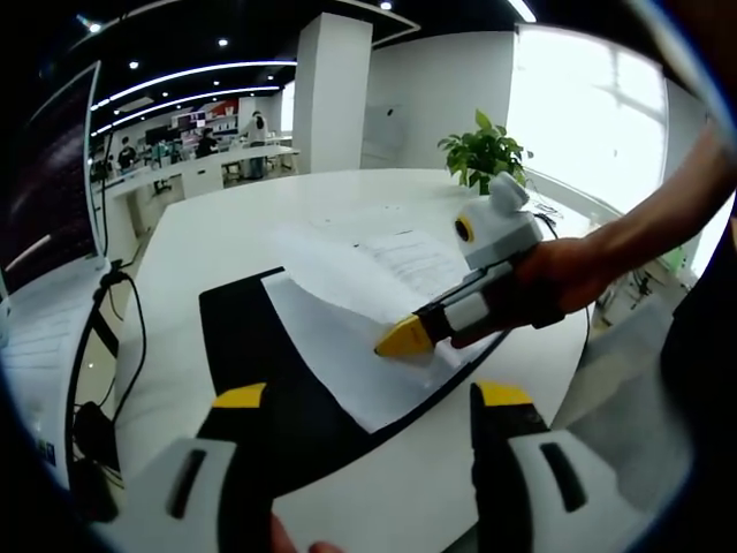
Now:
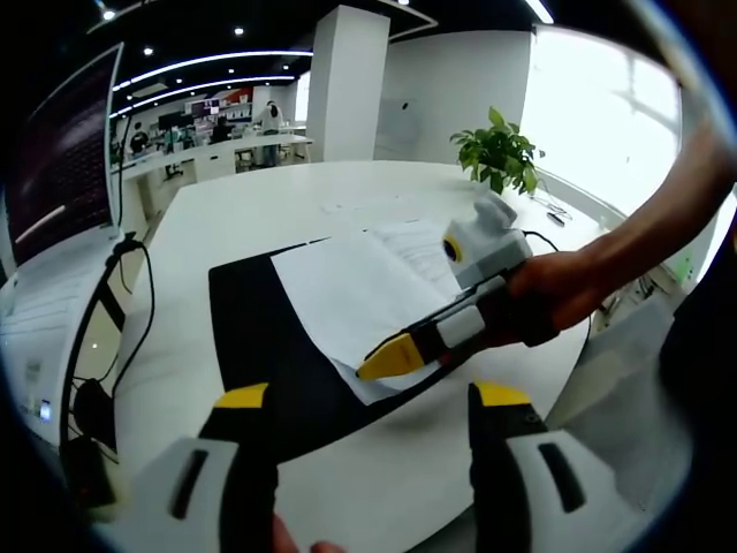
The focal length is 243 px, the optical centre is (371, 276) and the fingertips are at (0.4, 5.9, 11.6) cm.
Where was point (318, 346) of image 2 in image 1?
[314, 374]
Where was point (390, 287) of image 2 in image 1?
[385, 306]
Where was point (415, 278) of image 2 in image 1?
[410, 294]
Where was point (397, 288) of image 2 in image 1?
[393, 305]
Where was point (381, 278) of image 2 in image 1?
[375, 296]
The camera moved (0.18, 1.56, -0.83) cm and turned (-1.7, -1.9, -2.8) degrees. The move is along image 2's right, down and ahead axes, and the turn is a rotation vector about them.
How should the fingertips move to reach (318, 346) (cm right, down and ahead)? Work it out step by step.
In image 1: (314, 374)
Lens distortion: too large to triangulate
Estimated depth ≈ 25.6 cm
Right of the camera ≈ -5.9 cm
Down from the camera ≈ 7.6 cm
From the fingertips = (right, down, depth) − fingertips = (-5.9, 7.6, 25.6) − (0.4, 5.9, 11.6) = (-6.3, 1.7, 14.0) cm
Between the fingers? no
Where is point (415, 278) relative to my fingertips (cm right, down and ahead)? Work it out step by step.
In image 1: (410, 294)
Lens distortion: small
With the camera's turn undone = (410, 294) rotated by (1.7, 1.9, 2.8) degrees = (417, 289)
Parallax in y = 289 − 278 = 11 px
Pixels from centre = 289 − 276 = 13 px
Depth = (focal length × move down − pixels from centre × move ahead) ÷ parallax = (243 × 1.56 − 13 × (-0.83)) ÷ 11 = (379.08 − (-10.79)) ÷ 11 = 389.87 ÷ 11 = 35.4 cm
Right of the camera = (x − centre x) × depth ÷ focal length = (415 − 371) × 35.4 ÷ 243 = 6.4 cm
Down from the camera = (y − centre y) × depth ÷ focal length = (278 − 276) × 35.4 ÷ 243 = 0.3 cm
From the fingertips = (right, down, depth) − fingertips = (6.4, 0.3, 35.4) − (0.4, 5.9, 11.6) = (6.0, -5.6, 23.8) cm
Between the fingers? no
